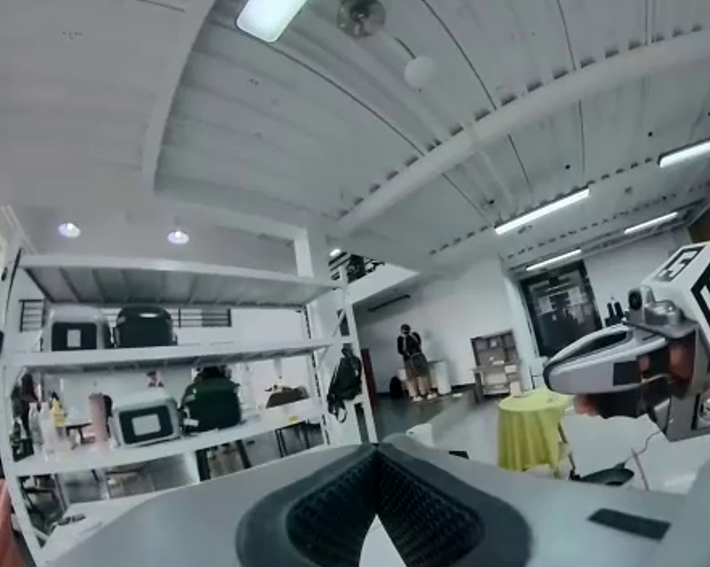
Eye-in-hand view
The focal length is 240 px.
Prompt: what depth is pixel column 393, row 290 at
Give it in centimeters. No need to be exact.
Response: 515

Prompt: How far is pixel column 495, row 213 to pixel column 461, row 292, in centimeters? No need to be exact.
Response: 198

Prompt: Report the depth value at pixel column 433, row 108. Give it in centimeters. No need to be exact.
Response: 162

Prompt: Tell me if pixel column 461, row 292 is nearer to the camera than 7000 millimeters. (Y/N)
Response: Y.

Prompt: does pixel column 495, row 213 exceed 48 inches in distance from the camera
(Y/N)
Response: Y.

